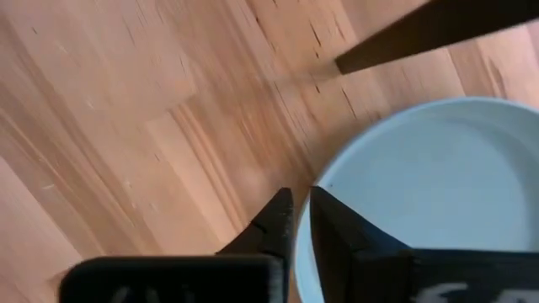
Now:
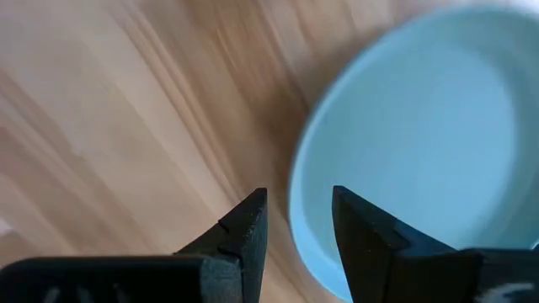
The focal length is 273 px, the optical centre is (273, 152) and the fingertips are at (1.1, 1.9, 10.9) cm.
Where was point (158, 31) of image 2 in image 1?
[198, 118]
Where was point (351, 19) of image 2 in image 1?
[351, 108]
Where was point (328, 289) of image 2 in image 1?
out of view
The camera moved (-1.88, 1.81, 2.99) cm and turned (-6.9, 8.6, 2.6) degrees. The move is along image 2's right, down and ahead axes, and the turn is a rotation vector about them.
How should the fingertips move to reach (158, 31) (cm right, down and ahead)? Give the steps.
Same point in image 1: (198, 118)
Lens distortion: small
With the camera's turn undone = (198, 118) rotated by (6.9, -8.6, -2.6) degrees = (147, 86)
Disparity in y = 86 - 31 = 55 px
Pixels from centre = 86 - 152 = -66 px
Depth = (focal length * move down - pixels from centre * move ahead) / disparity = (273 * 1.81 - (-66) * 2.99) / 55 = (494.13 - (-197.34)) / 55 = 691.47 / 55 = 12.6 cm
Right of the camera = (x - centre x) * depth / focal length = (158 - 273) * 12.6 / 273 = -5.3 cm
Down from the camera = (y - centre y) * depth / focal length = (31 - 152) * 12.6 / 273 = -5.6 cm
Offset = (right, down, depth) - fingertips = (-5.3, -5.6, 12.6) - (1.1, 1.9, 10.9) = (-6.4, -7.5, 1.7) cm
Is that point where the fingertips would close? no
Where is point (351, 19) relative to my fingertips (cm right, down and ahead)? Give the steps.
Same point in image 1: (351, 108)
Lens distortion: small
With the camera's turn undone = (351, 108) rotated by (6.9, -8.6, -2.6) degrees = (307, 73)
Disparity in y = 73 - 19 = 54 px
Pixels from centre = 73 - 152 = -79 px
Depth = (focal length * move down - pixels from centre * move ahead) / disparity = (273 * 1.81 - (-79) * 2.99) / 54 = (494.13 - (-236.21)) / 54 = 730.34 / 54 = 13.5 cm
Right of the camera = (x - centre x) * depth / focal length = (351 - 273) * 13.5 / 273 = 3.9 cm
Down from the camera = (y - centre y) * depth / focal length = (19 - 152) * 13.5 / 273 = -6.6 cm
Offset = (right, down, depth) - fingertips = (3.9, -6.6, 13.5) - (1.1, 1.9, 10.9) = (2.8, -8.5, 2.6) cm
Is that point where the fingertips would close? no
